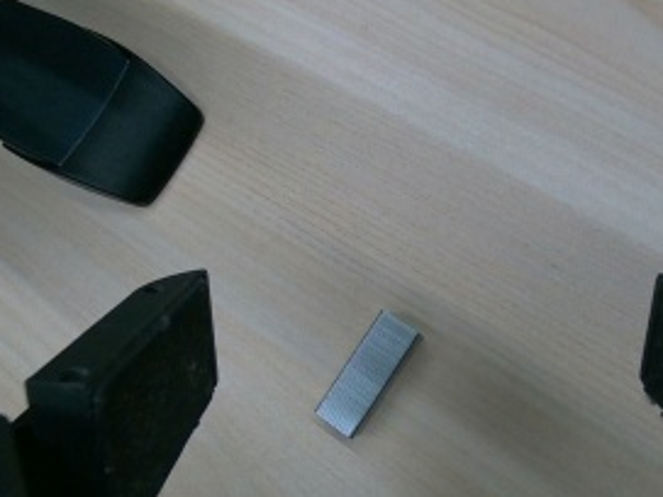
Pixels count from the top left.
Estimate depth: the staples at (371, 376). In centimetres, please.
14.3cm
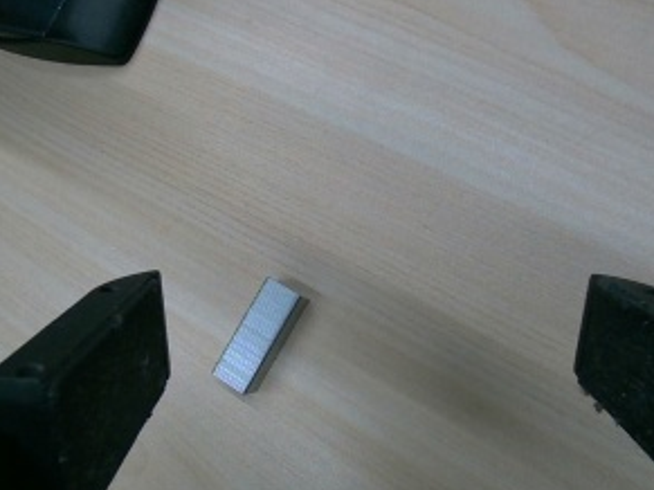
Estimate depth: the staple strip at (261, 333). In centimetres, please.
14.5cm
